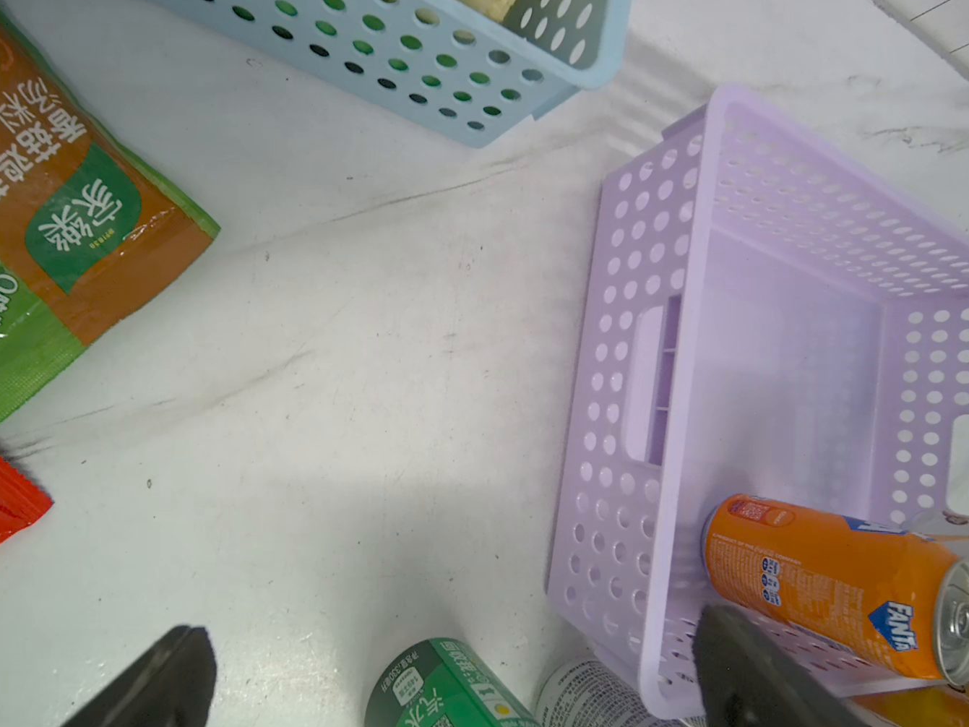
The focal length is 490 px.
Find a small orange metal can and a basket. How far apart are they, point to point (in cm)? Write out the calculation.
Small orange metal can: pixel (861, 582), depth ≈ 23.0 cm
Basket: pixel (803, 323), depth ≈ 36.0 cm
Difference in the image plane ≈ 14.6 cm
Depth difference = 36.0 − 23.0 = 13.0 cm
Straight-line distance = √(difference in the image plane² + depth difference²) = √(14.6² + 13.0²) = 19.5 cm
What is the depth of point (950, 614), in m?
0.22
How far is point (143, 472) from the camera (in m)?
0.19
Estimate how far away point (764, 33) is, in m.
0.34
